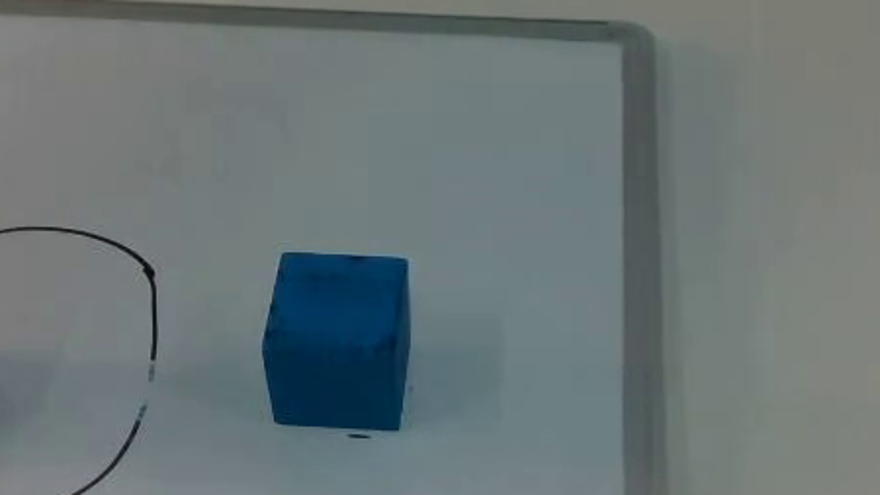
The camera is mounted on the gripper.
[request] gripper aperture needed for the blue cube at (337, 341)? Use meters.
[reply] About 0.054 m.
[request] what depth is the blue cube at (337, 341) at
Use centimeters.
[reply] The depth is 43.1 cm.
